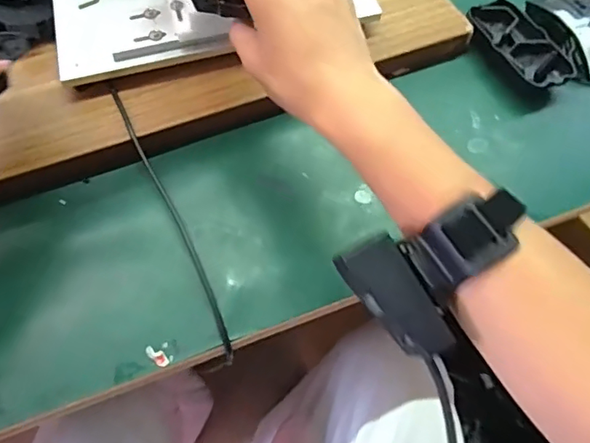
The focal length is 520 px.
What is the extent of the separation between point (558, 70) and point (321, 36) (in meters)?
0.305

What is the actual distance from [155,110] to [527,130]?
0.338m

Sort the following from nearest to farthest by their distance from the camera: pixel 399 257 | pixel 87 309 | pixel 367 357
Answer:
pixel 399 257, pixel 87 309, pixel 367 357

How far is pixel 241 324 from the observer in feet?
1.333

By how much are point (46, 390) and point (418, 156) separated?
31.2 cm

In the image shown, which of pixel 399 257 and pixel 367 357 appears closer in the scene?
pixel 399 257

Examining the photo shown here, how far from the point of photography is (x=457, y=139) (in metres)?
0.490

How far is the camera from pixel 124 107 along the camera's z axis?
0.446 metres

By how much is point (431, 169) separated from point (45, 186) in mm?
319

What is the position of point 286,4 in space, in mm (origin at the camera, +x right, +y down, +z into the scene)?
(-5, -136, 310)

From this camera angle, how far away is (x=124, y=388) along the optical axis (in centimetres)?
38.4

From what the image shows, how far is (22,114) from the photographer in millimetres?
434

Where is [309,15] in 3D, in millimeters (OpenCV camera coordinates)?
(9, -128, 311)

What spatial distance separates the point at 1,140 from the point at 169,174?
5.94 inches

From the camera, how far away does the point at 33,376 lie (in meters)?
0.395

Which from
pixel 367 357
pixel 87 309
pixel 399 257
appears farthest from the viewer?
pixel 367 357

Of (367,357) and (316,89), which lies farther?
(367,357)

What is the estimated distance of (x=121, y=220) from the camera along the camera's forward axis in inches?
17.38

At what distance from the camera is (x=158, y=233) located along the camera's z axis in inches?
17.31

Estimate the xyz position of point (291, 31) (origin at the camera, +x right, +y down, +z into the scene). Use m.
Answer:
(-0.003, -0.119, 0.313)

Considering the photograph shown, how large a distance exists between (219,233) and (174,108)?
0.390ft

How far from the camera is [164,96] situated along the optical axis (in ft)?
1.508

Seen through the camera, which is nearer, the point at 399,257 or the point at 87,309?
the point at 399,257
